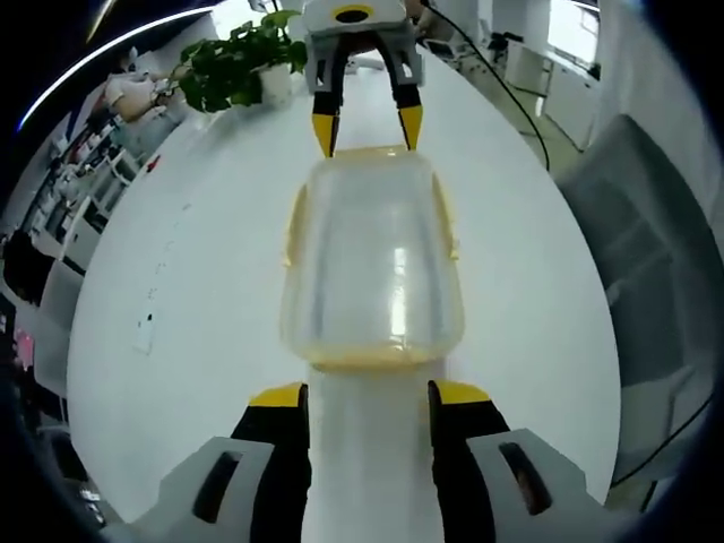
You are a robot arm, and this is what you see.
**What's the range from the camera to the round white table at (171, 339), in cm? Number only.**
21.2

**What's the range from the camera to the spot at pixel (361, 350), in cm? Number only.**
19.1

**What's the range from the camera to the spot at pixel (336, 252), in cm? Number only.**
23.8

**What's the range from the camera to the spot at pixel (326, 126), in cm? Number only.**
18.4

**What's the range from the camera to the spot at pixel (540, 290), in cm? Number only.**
19.3

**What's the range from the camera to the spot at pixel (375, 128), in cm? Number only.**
34.8

